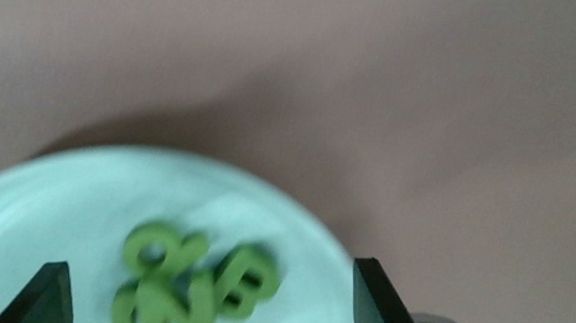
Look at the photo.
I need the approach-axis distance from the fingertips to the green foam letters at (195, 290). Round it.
Approx. 1 in.
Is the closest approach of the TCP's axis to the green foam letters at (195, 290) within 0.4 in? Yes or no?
no
